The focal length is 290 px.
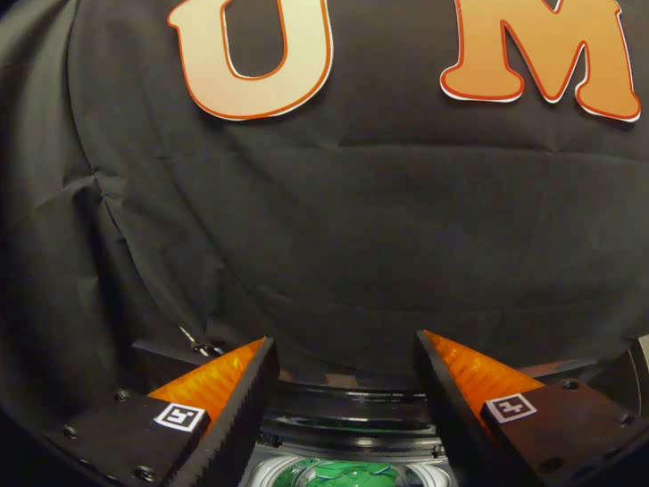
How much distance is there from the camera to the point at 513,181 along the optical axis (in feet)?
1.14

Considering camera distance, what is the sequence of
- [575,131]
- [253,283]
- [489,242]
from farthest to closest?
[253,283] > [489,242] > [575,131]

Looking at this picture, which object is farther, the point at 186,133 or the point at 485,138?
the point at 186,133

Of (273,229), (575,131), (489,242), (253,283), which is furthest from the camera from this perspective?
(253,283)

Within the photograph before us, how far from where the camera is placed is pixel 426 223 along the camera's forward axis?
434 millimetres

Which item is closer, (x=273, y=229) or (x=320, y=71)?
(x=320, y=71)

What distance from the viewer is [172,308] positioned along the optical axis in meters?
0.62

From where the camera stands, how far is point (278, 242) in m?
0.55

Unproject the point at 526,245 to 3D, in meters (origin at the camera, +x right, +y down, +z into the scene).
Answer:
(0.339, 0.012, 0.400)

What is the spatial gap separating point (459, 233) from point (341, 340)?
430 mm

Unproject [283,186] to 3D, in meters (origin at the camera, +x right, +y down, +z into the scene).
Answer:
(-0.069, -0.107, 0.466)

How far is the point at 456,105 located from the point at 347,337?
602 millimetres

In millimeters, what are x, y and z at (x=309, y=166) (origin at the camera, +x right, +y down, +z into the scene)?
(-25, -135, 431)

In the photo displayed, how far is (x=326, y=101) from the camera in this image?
35.8cm

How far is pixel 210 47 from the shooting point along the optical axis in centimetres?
33.3

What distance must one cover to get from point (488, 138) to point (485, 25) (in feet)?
0.63

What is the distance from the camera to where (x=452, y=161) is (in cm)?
36.1

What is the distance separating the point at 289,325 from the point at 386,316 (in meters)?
0.25

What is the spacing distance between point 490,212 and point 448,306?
241 millimetres

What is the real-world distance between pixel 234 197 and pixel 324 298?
0.977 feet

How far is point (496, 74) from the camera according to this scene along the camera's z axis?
0.26 metres

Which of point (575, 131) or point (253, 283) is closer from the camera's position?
point (575, 131)

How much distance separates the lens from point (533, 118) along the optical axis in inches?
11.03
